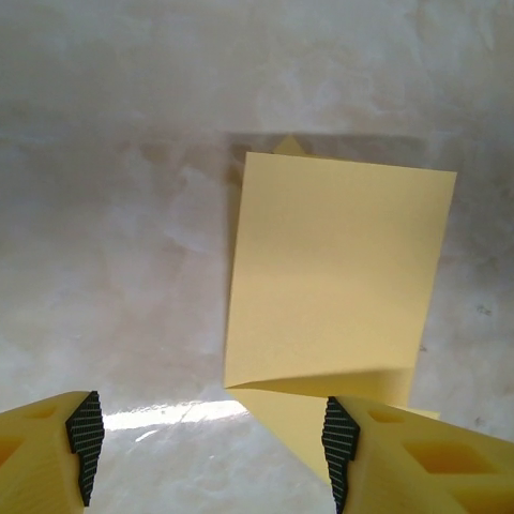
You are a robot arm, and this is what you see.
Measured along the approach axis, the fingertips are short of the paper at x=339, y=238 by 9 centimetres.
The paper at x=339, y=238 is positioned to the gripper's right.
